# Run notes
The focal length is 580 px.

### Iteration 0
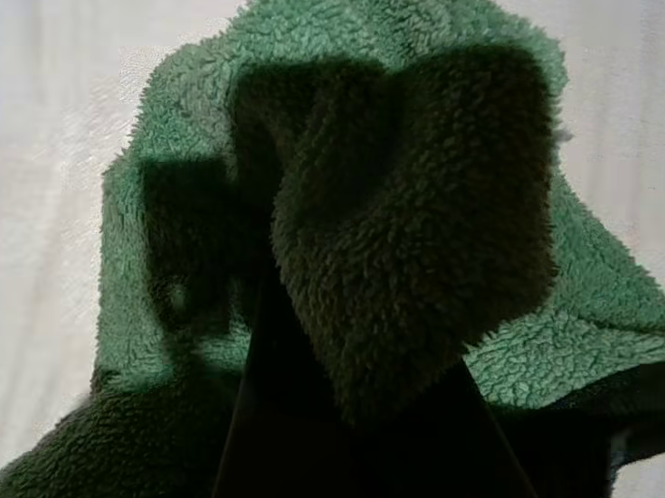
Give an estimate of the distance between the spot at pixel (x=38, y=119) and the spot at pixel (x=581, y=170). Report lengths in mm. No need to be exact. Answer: 129 millimetres.

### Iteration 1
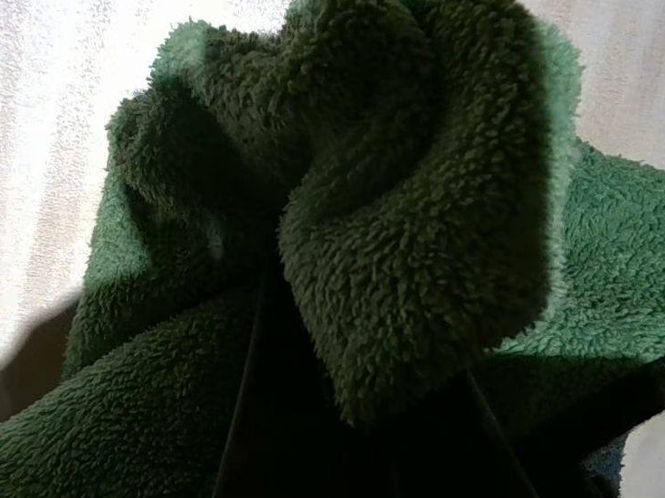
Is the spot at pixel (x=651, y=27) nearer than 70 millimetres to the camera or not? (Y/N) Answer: N.
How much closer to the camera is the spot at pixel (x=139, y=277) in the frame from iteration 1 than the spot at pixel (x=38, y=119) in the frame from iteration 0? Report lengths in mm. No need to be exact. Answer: 23 millimetres.
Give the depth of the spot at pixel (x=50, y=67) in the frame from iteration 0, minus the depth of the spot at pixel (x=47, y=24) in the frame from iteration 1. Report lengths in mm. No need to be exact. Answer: 27 millimetres.
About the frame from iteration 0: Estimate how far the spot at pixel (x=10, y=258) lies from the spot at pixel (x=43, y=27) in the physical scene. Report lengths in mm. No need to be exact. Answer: 58 millimetres.
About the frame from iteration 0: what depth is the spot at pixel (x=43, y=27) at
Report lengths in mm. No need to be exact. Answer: 138 millimetres.
